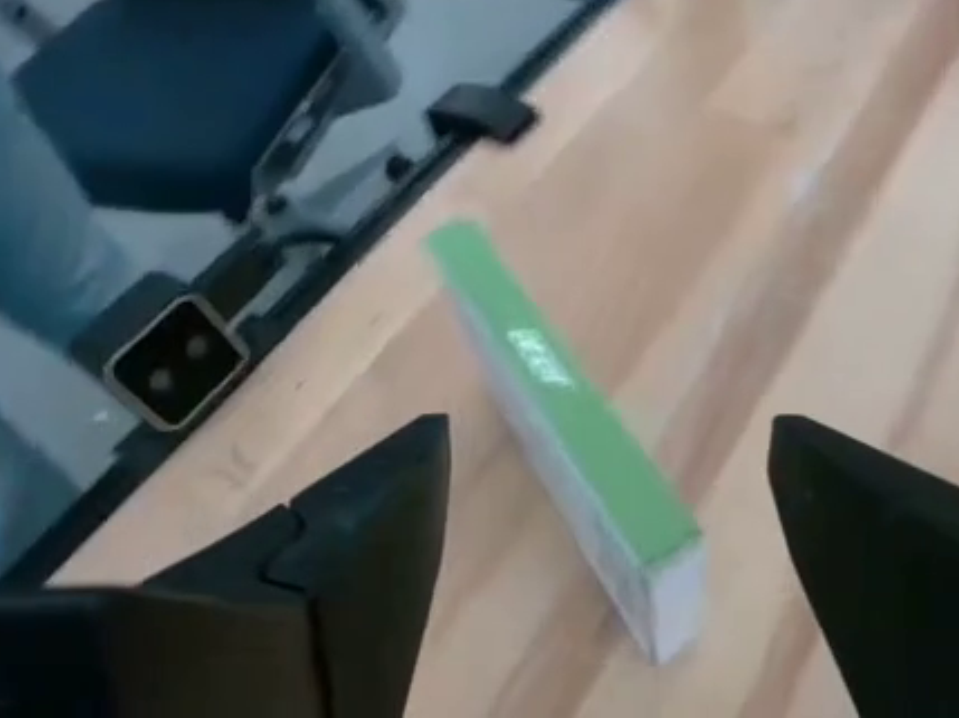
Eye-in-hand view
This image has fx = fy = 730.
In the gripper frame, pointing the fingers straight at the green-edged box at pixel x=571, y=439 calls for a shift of 0.3 centimeters to the left and 3.0 centimeters down.
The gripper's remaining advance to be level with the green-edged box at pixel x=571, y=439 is 5.4 centimeters.
